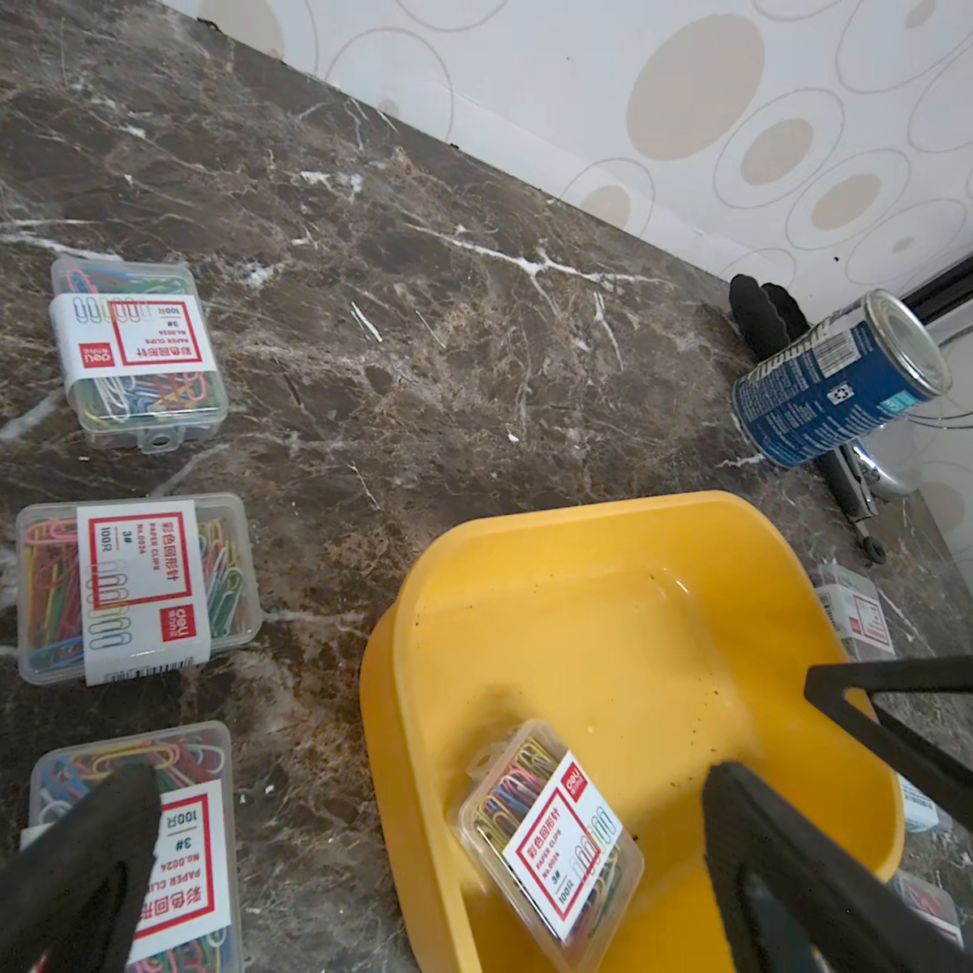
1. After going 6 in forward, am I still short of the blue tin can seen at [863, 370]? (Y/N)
Y
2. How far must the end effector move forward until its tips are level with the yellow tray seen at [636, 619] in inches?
6.9
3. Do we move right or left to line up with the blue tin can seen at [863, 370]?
right
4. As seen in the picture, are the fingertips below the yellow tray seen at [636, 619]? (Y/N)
Y
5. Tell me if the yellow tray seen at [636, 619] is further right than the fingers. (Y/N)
Y
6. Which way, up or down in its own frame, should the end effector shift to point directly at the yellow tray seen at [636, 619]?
down
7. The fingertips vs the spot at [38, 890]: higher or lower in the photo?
higher
